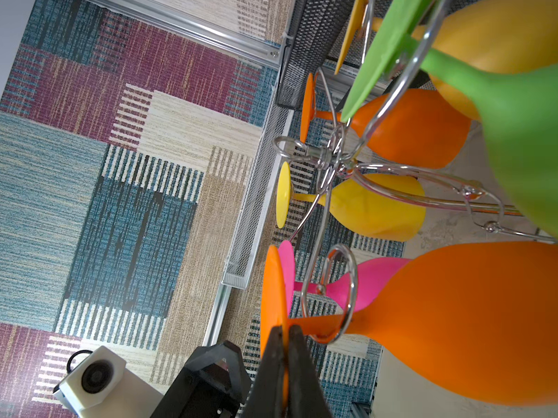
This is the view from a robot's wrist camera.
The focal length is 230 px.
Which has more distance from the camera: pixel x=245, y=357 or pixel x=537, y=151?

Pixel x=245, y=357.

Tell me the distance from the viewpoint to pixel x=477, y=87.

About 9 centimeters.

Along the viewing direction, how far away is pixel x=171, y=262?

About 55 centimeters.

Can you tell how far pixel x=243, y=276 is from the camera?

About 50 centimeters.

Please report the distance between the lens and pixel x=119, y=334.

About 53 centimeters.

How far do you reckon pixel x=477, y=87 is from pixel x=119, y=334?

About 69 centimeters.

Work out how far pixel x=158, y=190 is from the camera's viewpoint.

About 55 centimeters.

